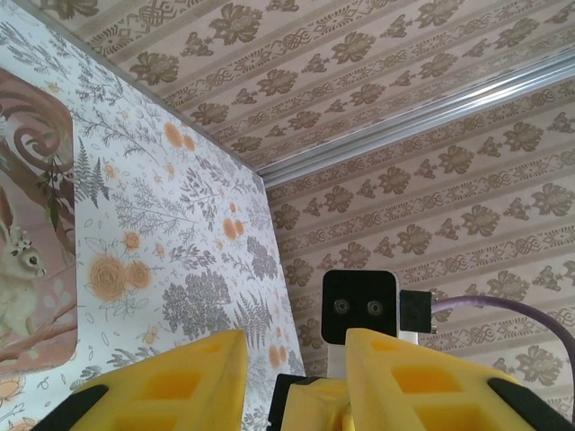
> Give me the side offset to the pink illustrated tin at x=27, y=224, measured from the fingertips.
left by 15.2 centimeters
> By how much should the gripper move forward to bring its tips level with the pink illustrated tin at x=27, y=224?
10.5 centimeters
